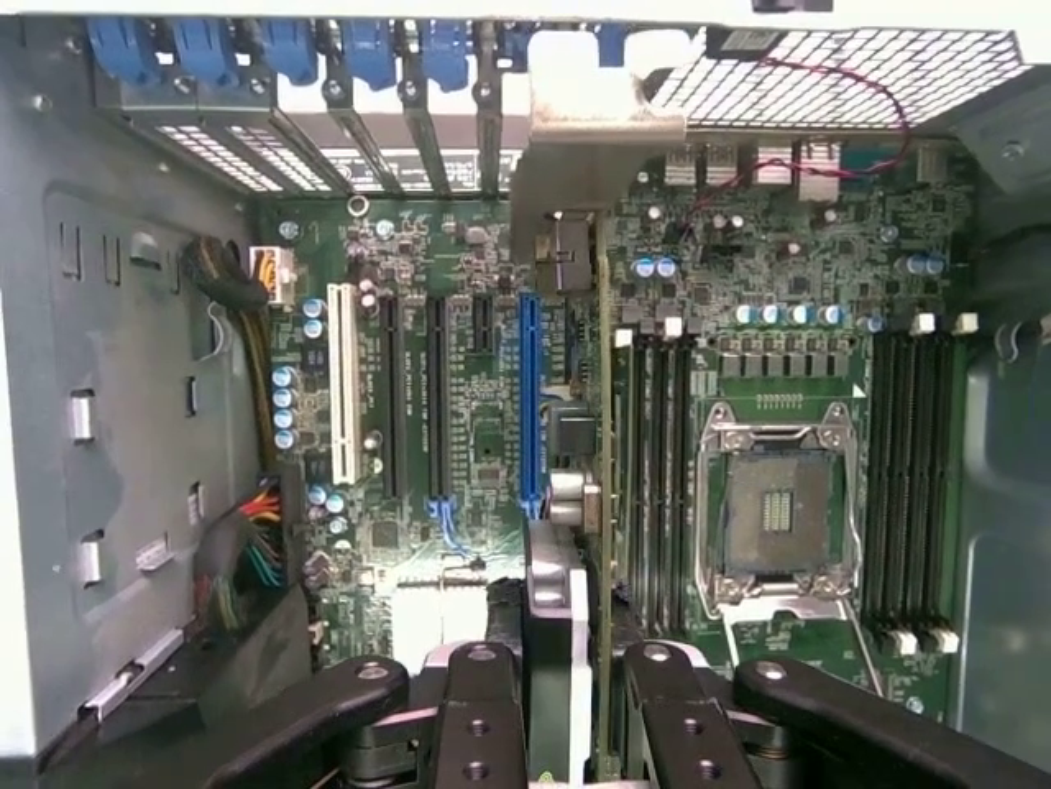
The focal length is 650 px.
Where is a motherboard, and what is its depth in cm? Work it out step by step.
Pixel: (785, 346)
Edge pixels: (278, 443), (953, 436)
Size in the image = √((953 − 278)² + (443 − 436)²) = 675 px
Physical size ≈ 30.6 cm
Distance = focal length × physical size ÷ size in the image = 650 × 30.6 ÷ 675 = 29.5 cm
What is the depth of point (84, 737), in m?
0.160
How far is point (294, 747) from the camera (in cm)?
8.2
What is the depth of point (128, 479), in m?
0.188
